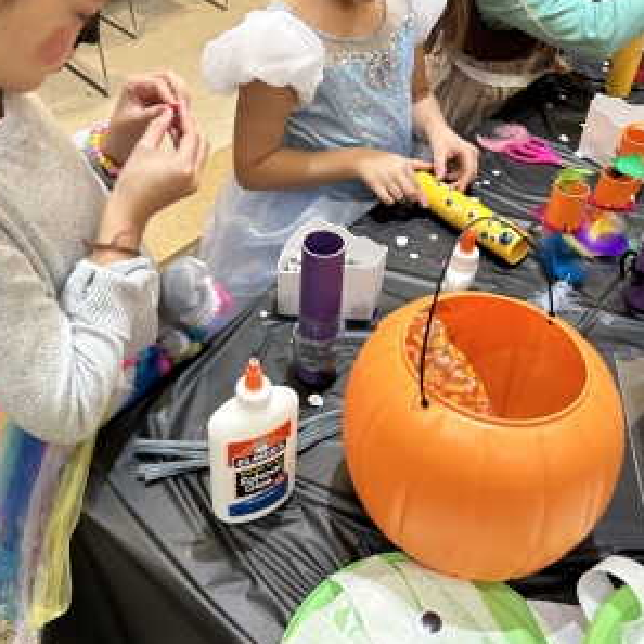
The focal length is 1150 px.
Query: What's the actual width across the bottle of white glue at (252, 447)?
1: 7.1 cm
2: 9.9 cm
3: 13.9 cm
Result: 1
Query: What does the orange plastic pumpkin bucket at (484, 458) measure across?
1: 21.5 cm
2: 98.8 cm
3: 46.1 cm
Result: 1
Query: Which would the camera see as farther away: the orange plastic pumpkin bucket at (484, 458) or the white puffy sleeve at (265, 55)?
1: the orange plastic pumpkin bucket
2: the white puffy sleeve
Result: 2
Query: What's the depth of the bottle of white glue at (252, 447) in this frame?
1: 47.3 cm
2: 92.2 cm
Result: 2
